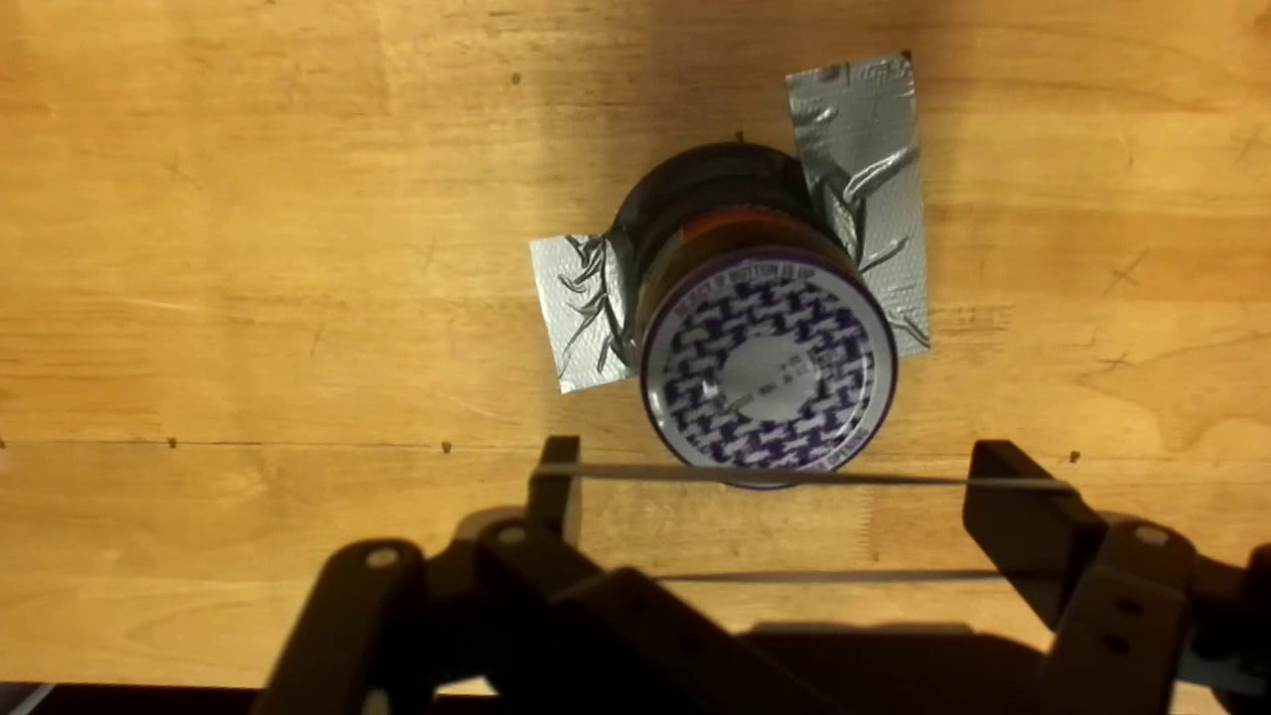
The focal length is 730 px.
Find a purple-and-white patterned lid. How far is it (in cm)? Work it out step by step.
Position in the image: (770, 344)
Edges: (642, 352), (896, 363)
Apparent span = √((896 − 642)² + (363 − 352)²) = 254 px
Real span ≈ 6.3 cm
Distance from the camera = focal length × real span ÷ apparent span = 730 × 6.3 ÷ 254 = 18.1 cm
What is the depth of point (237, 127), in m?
0.299
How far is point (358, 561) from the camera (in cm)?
10.6
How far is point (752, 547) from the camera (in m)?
0.361
